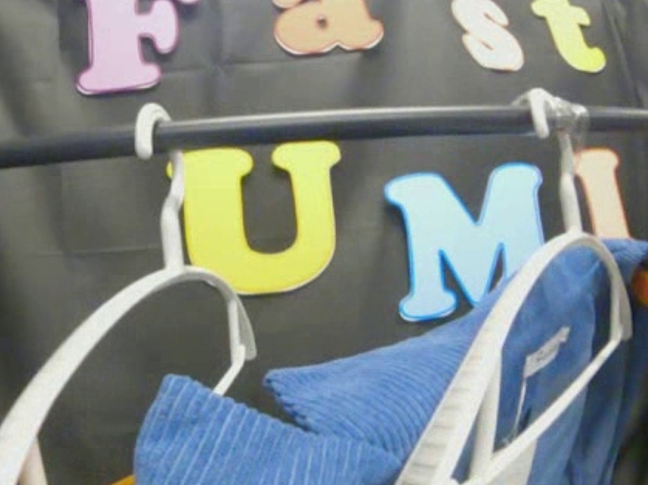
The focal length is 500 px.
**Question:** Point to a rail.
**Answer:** (254, 133)

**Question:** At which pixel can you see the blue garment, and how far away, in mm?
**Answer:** (238, 476), 107 millimetres

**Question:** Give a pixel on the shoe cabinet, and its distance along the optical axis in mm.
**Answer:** The camera can't see the shoe cabinet from here.

